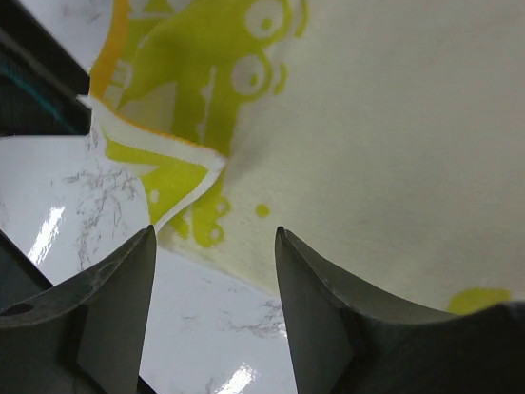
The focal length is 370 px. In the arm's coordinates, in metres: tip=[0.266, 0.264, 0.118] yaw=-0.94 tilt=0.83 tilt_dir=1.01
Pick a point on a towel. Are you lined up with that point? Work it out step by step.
Towel: at (336, 100)
Going straight down, the gripper lands at: (275, 203)
Gap right in the image ≈ 0.037 m
Gap up in the image ≈ 0.064 m
Image right, in the arm's axes = (cos(yaw), sin(yaw)) = (cos(-0.94), sin(-0.94)) = (0.590, -0.808)
Image up, in the arm's axes = (-sin(yaw), cos(yaw)) = (0.808, 0.590)
Move = gap right · image right + gap up · image up = 0.037 · (0.590, -0.808) + 0.064 · (0.808, 0.590) = (0.074, 0.008) m
New position = tip + move = (0.266, 0.264) + (0.074, 0.008) = (0.340, 0.272) m
Length of the move = √(0.074² + 0.008²) = 0.074 m
Lined up (within 0.02 m)? 0.074 ≥ 0.02, so no
